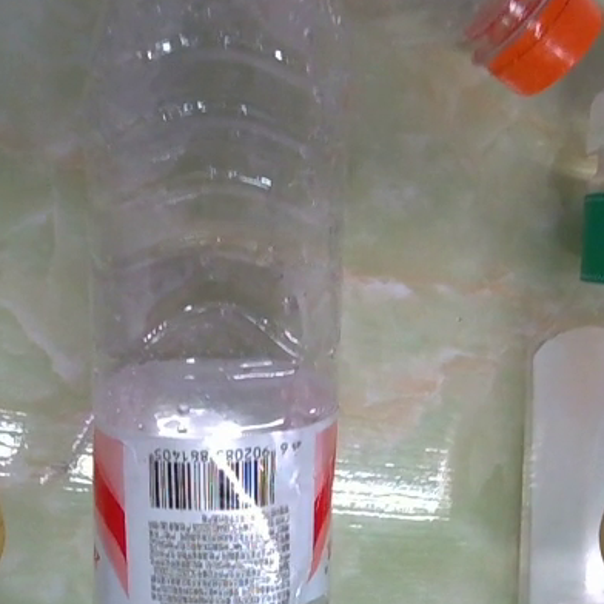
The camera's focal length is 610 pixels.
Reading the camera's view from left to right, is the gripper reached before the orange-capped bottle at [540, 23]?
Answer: yes
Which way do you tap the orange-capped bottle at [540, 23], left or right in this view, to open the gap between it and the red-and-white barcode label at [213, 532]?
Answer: right
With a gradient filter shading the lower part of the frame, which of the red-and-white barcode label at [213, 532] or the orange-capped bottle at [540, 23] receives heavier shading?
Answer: the red-and-white barcode label
